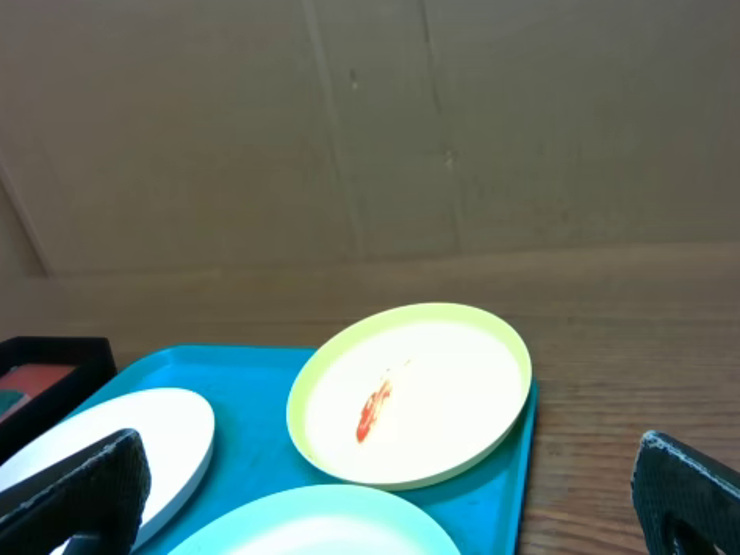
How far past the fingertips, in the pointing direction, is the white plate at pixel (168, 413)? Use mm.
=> About 273 millimeters, forward only.
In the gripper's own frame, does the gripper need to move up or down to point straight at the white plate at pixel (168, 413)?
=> Shift down.
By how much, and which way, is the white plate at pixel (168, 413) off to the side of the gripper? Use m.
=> About 0.192 meters to the left.
